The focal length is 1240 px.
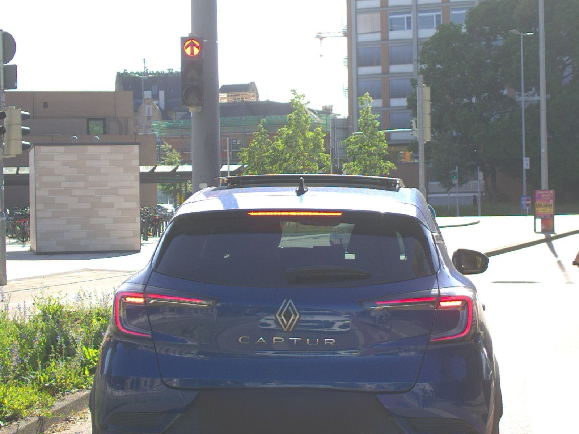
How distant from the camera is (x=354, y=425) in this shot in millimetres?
4953

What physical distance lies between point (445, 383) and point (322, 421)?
0.53 metres

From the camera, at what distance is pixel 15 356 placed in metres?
9.24

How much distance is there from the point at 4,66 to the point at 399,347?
18.8 meters

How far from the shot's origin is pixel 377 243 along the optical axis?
523 cm

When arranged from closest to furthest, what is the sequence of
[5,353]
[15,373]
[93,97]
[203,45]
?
[15,373] → [5,353] → [203,45] → [93,97]

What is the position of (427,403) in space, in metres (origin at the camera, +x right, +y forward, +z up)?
(0.55, 4.93, -0.74)

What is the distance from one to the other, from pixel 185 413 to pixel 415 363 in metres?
0.94

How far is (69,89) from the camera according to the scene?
229ft

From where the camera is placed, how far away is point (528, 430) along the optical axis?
8.07m

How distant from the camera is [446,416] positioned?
16.2 feet

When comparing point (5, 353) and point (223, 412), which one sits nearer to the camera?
point (223, 412)

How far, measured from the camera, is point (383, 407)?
484 cm

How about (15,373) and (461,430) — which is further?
(15,373)

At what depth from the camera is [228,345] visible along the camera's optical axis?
5012 millimetres

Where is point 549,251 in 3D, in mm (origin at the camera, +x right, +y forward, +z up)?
(6166, 29431, -809)

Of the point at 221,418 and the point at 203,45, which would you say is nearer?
the point at 221,418

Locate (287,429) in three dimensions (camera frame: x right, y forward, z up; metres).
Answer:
(-0.01, 5.03, -0.86)

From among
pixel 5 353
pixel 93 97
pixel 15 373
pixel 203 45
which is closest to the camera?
pixel 15 373

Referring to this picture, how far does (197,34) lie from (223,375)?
9.50m

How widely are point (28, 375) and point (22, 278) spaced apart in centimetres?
1464

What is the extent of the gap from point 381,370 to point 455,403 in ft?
1.05

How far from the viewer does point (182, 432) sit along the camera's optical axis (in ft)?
16.4
